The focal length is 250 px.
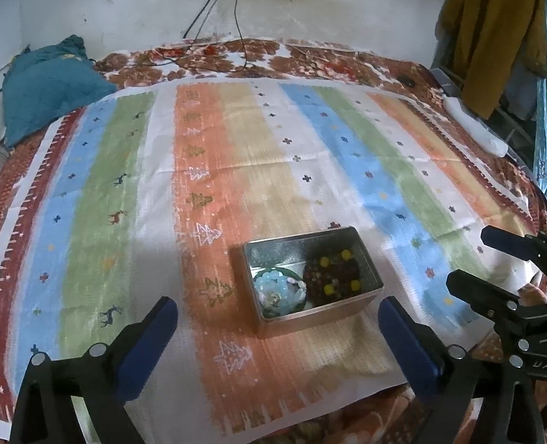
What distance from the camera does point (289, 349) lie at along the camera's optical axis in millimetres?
255

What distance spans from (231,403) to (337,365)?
125 millimetres

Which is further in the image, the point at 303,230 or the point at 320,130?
the point at 320,130

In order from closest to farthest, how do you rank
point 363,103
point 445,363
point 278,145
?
point 445,363, point 278,145, point 363,103

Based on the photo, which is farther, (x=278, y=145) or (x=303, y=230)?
(x=278, y=145)

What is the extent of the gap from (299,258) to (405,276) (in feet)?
0.545

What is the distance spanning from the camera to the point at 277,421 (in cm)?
17.6

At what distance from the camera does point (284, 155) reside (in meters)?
0.472

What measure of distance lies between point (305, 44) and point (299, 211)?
3.100 ft

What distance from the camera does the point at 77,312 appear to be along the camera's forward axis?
22.9 cm

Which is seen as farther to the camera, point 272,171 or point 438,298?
point 272,171

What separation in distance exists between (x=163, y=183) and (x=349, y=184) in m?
0.332

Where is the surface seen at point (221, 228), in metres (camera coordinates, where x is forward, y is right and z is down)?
(0.346, -0.074, 0.008)

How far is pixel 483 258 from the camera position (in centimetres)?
37.8

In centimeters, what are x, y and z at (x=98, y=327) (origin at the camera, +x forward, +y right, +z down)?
(22.5, -21.3, 12.5)

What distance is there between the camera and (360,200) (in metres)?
0.424

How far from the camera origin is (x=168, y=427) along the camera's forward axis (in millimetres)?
172

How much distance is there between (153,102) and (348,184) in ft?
1.762

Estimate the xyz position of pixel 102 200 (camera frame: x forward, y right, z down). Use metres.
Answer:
(0.348, -0.289, -0.040)

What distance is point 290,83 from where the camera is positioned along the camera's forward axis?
724mm

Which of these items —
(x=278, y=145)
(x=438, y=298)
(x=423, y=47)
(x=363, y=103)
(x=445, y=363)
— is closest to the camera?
(x=445, y=363)

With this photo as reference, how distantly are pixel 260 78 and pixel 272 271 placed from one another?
67.2 centimetres

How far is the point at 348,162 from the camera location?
1.600 feet
